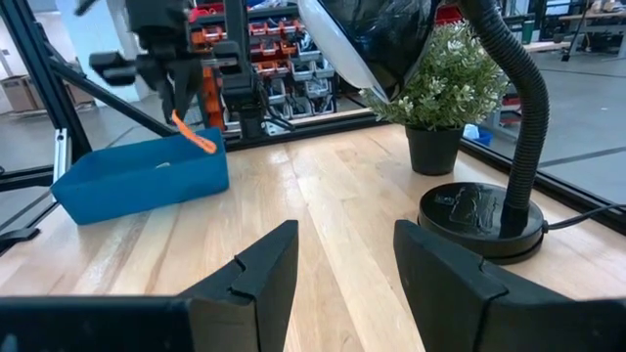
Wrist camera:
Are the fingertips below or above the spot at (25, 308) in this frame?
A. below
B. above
B. above
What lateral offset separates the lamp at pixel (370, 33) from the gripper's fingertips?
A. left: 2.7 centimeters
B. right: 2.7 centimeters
B. right: 2.7 centimeters
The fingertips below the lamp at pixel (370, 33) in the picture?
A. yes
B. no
A. yes
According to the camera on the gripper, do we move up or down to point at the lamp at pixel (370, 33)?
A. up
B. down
A. up
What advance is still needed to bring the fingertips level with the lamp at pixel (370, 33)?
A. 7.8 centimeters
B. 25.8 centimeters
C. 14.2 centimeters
C. 14.2 centimeters
